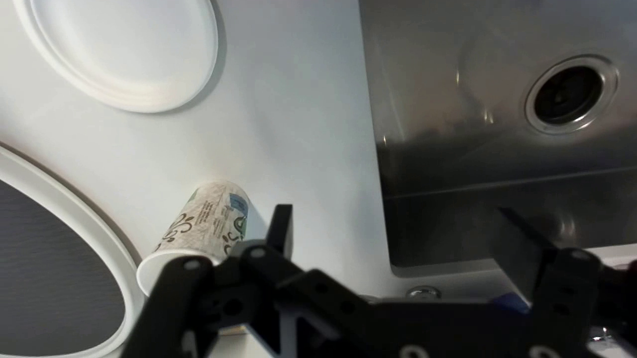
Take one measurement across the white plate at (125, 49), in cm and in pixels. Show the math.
True size ≈ 15.1 cm
Edges: (42, 56), (217, 56)
Size in the image = 217 - 42 = 175 px
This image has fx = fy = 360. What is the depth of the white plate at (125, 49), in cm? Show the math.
Depth = focal length * true size / size in the image = 360 * 15.1 / 175 = 31.1 cm
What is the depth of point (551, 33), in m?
0.46
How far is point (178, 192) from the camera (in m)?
0.41
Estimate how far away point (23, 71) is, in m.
0.33
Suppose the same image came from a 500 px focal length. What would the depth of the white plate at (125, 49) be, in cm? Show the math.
Depth = focal length * true size / size in the image = 500 * 15.1 / 175 = 43.1 cm
